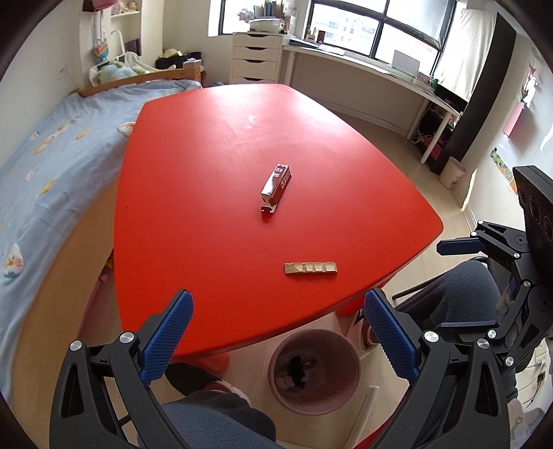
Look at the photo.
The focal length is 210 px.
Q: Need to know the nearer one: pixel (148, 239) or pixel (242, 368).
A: pixel (148, 239)
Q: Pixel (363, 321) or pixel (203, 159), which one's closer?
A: pixel (203, 159)
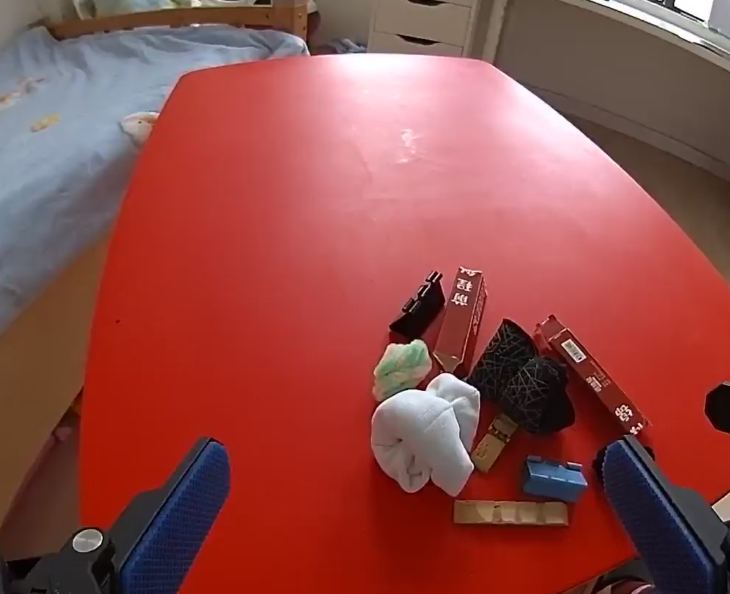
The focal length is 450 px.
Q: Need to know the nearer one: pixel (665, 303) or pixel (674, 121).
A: pixel (665, 303)
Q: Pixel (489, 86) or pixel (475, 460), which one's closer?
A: pixel (475, 460)
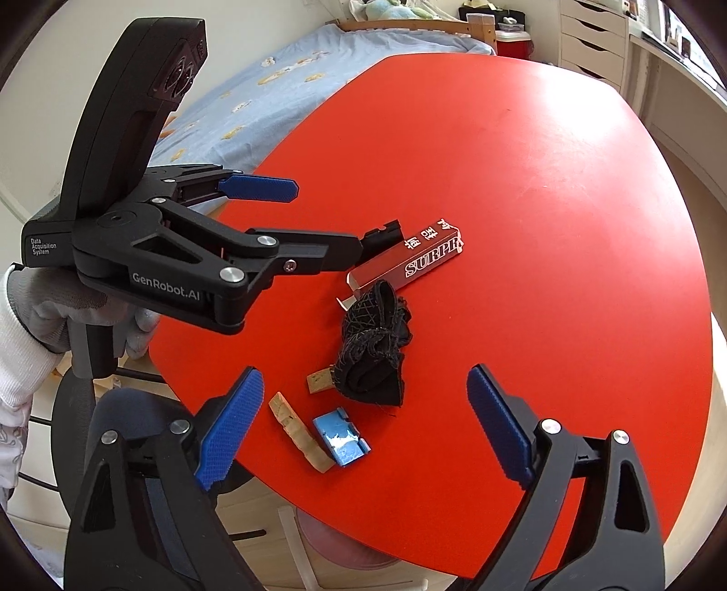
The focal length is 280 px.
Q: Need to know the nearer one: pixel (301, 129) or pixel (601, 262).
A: pixel (601, 262)
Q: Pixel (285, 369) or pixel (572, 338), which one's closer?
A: pixel (572, 338)
